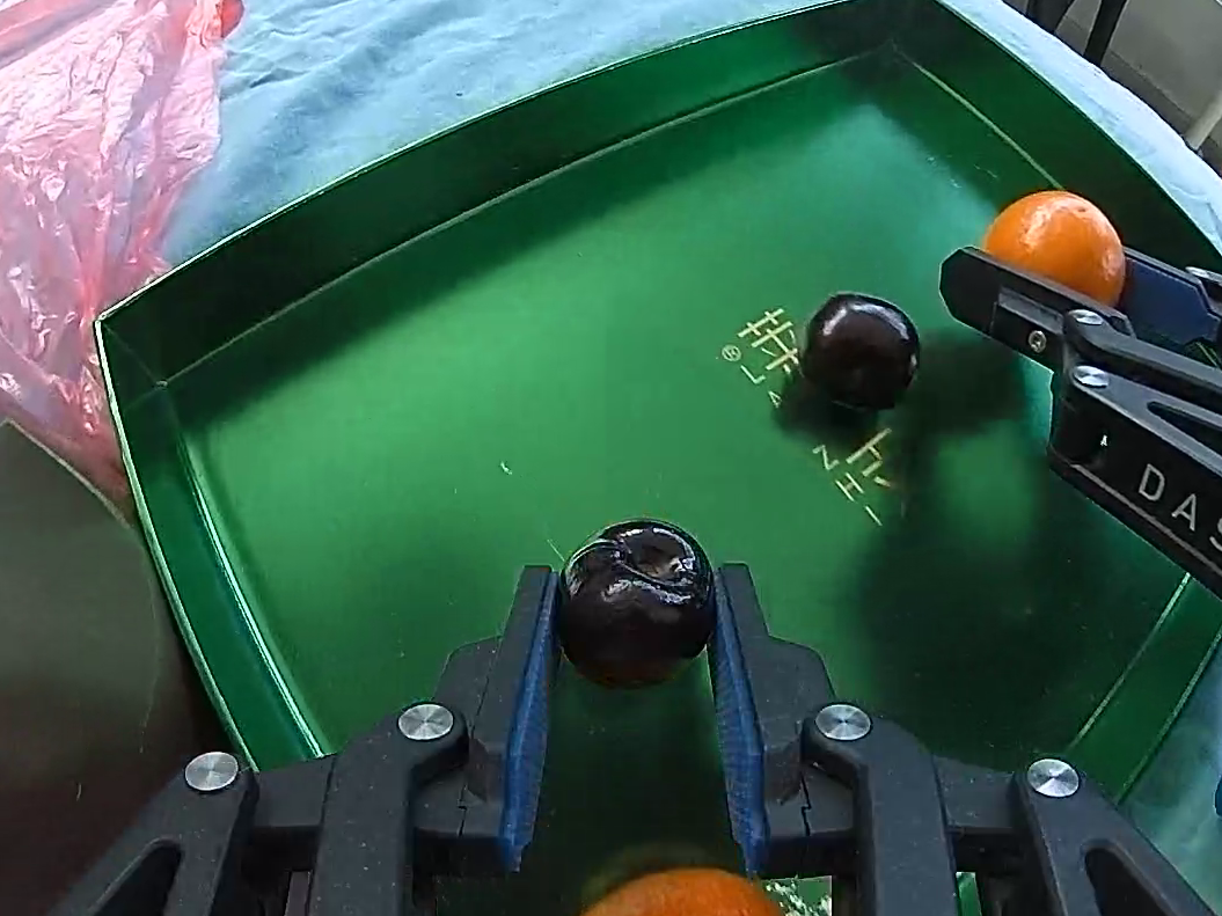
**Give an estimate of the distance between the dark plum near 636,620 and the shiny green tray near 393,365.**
About 9.9 centimetres.

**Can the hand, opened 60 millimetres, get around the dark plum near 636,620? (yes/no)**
Yes.

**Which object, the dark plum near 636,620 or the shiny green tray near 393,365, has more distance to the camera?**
The shiny green tray.

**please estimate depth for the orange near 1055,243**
About 15.0 centimetres.

